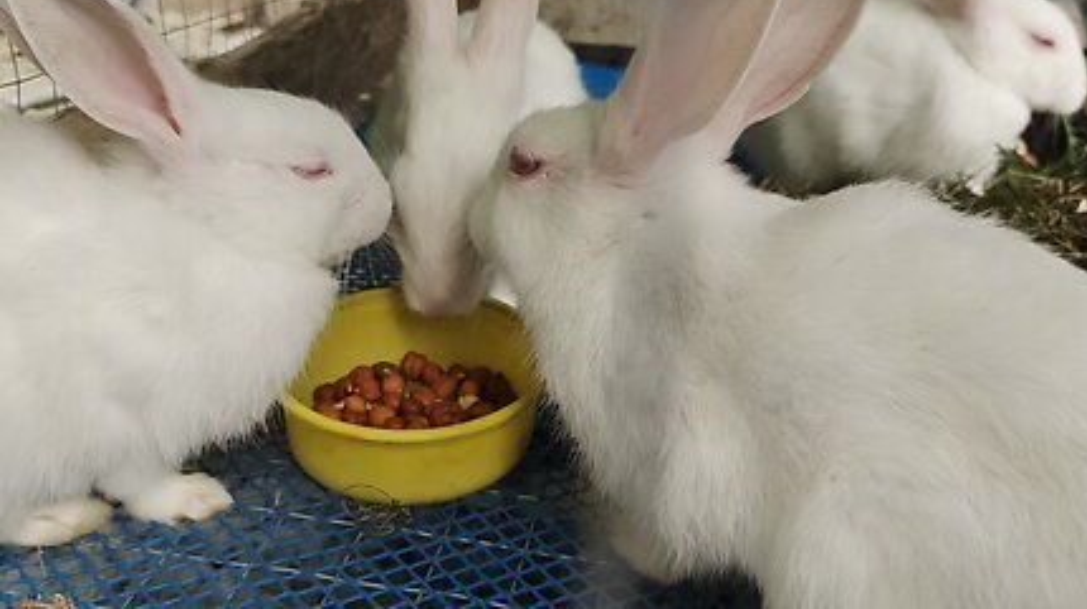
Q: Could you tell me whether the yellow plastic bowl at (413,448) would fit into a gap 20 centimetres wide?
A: Yes
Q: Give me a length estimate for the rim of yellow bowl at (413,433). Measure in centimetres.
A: The object referred to as the rim of yellow bowl at (413,433) is roughly 12.3 centimetres long.
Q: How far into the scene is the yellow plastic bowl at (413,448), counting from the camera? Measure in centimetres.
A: The estimated depth of the yellow plastic bowl at (413,448) from the camera is 92.7 centimetres.
